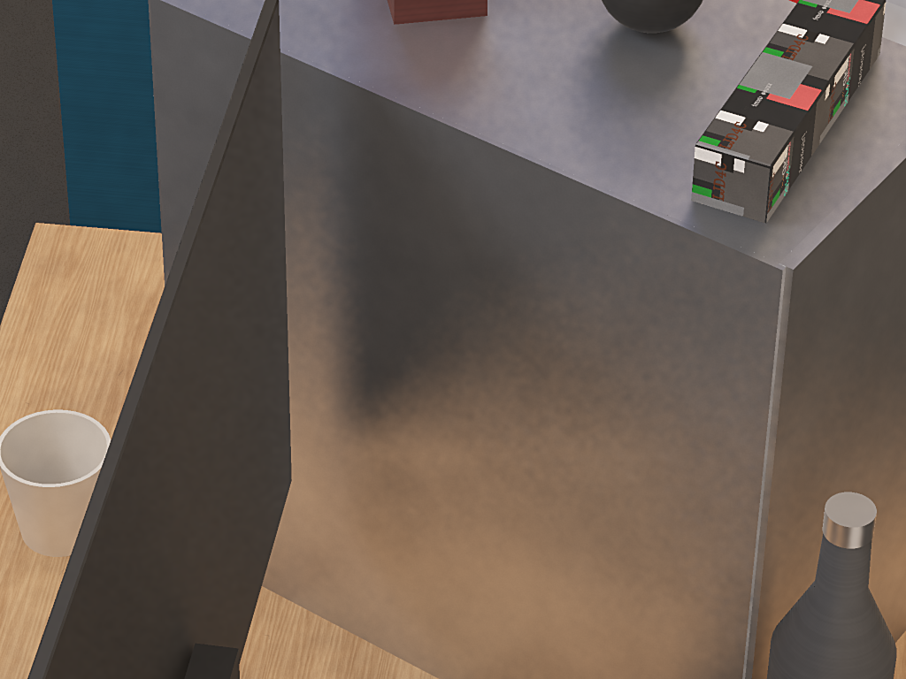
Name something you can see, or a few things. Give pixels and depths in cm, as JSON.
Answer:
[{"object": "box", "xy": [786, 105], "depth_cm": 188.0}]

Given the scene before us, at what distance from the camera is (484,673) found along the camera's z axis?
220.1 cm

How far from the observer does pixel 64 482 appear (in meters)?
2.35

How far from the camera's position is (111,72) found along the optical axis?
3.64 metres

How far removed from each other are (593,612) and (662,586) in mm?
70

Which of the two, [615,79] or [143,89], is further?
[143,89]

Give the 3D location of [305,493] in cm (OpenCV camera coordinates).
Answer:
(-9.8, 10.3, 221.1)

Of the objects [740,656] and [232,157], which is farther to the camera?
[740,656]

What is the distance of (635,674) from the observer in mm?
2105

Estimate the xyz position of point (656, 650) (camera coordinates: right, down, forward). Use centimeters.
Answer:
(12.8, 19.5, 208.0)

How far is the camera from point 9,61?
432.1 cm

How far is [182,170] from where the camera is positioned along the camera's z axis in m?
2.10

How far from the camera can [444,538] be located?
7.046 feet

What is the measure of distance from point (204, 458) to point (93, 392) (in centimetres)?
62.2

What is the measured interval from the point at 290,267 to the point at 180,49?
15.7cm

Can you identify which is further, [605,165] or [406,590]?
[406,590]

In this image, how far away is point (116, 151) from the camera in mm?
3713

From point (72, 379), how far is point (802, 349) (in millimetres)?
746
